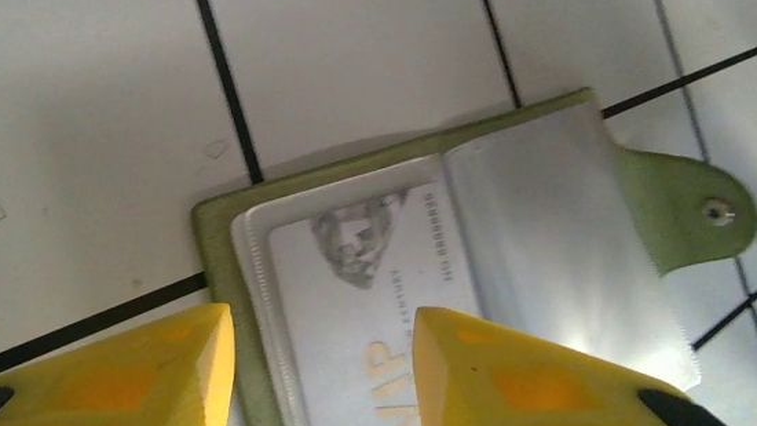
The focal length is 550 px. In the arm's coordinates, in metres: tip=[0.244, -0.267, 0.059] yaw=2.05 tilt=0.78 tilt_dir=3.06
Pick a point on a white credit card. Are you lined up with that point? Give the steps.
White credit card: at (361, 265)
Going straight down, the gripper lands at: (232, 302)
Error right in the picture ~ 0.032 m
Error up in the picture ~ 0.008 m
Picture right, in the arm's axes = (cos(yaw), sin(yaw)) = (cos(2.05), sin(2.05)) = (-0.461, 0.887)
Picture up, in the arm's axes = (-sin(yaw), cos(yaw)) = (-0.887, -0.461)
Move = error right * picture right + error up * picture up = 0.032 * (-0.461, 0.887) + 0.008 * (-0.887, -0.461) = (-0.022, 0.025) m
Goal = tip + move = (0.244, -0.267) + (-0.022, 0.025) = (0.222, -0.242) m
Distance to move = sqrt((-0.022)**2 + 0.025**2) = 0.033 m
Lined up (within 0.02 m)? 0.033 >= 0.02, so no
